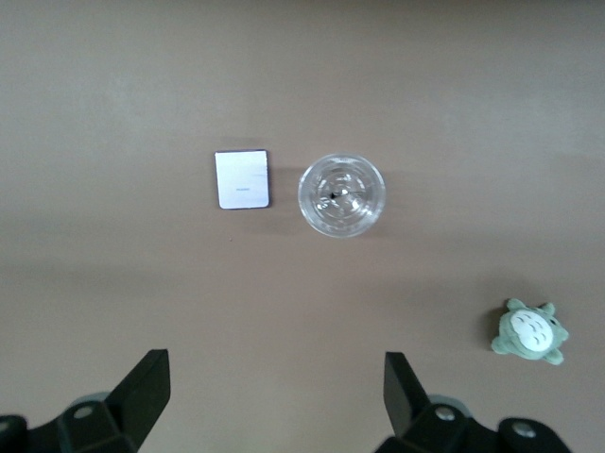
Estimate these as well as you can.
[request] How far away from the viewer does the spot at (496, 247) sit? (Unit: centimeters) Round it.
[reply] 58 cm
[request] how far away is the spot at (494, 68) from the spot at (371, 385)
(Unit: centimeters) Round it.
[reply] 54 cm
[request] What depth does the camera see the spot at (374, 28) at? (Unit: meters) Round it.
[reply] 0.52 m
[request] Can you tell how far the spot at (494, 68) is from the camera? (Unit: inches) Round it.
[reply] 21 in
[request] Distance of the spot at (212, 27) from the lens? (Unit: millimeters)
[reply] 523 mm
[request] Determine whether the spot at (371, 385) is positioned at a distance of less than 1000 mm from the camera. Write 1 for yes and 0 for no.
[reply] 1
